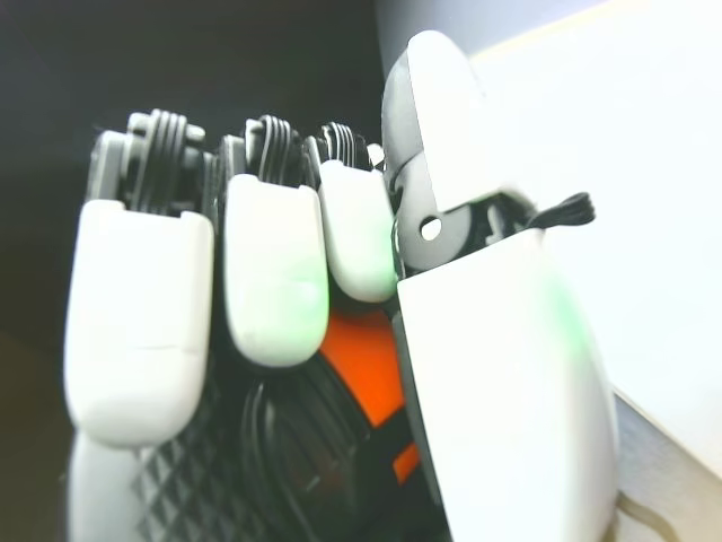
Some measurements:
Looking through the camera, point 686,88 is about 141 mm away.
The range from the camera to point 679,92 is 144 mm.
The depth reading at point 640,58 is 158 mm.
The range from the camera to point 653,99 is 156 mm.
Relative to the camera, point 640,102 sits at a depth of 162 mm.
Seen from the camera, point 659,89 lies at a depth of 153 mm.
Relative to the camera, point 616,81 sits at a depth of 173 mm.
